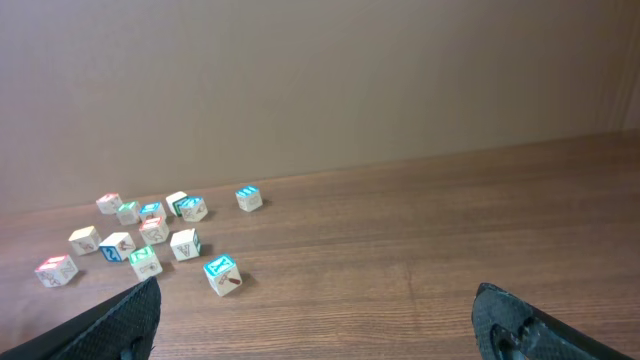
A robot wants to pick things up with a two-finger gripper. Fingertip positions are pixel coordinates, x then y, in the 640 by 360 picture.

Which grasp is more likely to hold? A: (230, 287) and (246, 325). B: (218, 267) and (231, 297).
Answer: B

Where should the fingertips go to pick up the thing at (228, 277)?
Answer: [[202, 293], [245, 270]]

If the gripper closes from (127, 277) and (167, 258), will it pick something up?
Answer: Yes

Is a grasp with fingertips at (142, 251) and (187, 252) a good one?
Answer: No

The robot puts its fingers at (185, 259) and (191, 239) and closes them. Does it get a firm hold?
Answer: Yes

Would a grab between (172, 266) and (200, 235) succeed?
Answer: Yes

